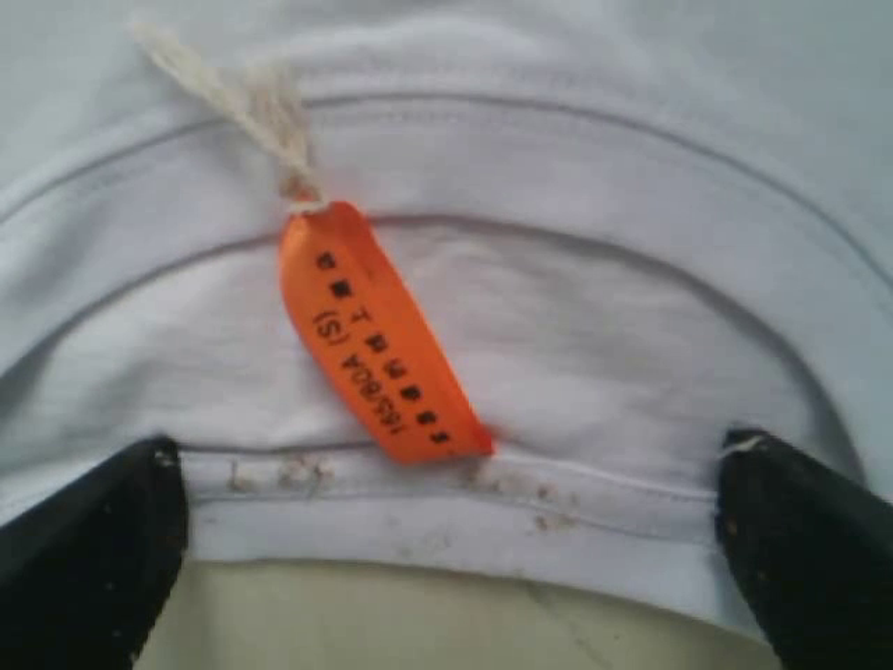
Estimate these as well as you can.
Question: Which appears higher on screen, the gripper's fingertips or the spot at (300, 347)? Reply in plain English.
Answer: The spot at (300, 347) is higher in the image.

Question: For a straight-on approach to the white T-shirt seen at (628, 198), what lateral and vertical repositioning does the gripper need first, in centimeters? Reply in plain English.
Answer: The move is 2.5 cm right and 5.1 cm up.

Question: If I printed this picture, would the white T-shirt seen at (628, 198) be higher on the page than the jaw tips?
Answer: Yes.

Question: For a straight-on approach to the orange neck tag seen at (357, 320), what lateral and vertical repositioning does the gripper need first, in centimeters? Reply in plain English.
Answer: The move is 1.4 cm left and 3.6 cm up.

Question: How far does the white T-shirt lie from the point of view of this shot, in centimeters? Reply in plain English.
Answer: It's roughly 10.1 cm from the lens.

